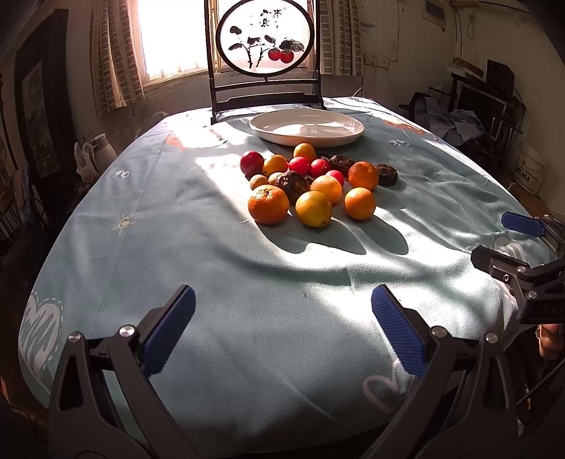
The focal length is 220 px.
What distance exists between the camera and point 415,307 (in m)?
0.146

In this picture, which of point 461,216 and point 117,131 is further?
point 117,131

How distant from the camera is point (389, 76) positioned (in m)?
1.102

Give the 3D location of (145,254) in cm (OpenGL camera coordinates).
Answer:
(-15.9, -3.6, -21.4)

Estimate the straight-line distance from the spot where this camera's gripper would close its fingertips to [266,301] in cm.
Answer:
5.3

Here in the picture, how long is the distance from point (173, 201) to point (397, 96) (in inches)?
62.40

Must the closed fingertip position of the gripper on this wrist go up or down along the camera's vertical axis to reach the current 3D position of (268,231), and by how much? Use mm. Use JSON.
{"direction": "up", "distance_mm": 27}

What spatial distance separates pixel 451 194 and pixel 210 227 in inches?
14.43

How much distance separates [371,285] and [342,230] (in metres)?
0.076

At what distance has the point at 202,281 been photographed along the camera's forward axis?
7.48 inches

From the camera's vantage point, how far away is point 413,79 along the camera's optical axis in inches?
43.06

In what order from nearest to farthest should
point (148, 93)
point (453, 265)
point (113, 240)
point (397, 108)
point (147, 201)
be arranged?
point (453, 265), point (113, 240), point (147, 201), point (148, 93), point (397, 108)

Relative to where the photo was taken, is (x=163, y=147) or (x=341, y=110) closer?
(x=163, y=147)

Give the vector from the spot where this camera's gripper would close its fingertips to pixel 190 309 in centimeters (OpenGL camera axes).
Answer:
(-4.8, -1.0, 3.0)

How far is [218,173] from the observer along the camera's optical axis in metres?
0.334

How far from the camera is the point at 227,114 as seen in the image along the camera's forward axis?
65.2cm

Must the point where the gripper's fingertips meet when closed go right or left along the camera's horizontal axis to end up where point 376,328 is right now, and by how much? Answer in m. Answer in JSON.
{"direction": "right", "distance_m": 0.071}

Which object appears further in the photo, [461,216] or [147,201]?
[147,201]

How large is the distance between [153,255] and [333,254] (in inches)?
7.71

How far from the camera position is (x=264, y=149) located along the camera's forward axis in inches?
15.85

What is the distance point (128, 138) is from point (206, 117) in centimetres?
89.5

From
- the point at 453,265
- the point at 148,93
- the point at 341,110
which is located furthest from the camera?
the point at 148,93

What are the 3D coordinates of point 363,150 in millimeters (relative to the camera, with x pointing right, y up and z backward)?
(164, 148, -398)

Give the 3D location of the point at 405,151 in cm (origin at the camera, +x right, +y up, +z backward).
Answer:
(25.3, 14.9, -38.0)

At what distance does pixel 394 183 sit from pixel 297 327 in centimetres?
26.1

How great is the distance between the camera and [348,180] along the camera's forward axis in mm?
293

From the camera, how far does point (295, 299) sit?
0.567 ft
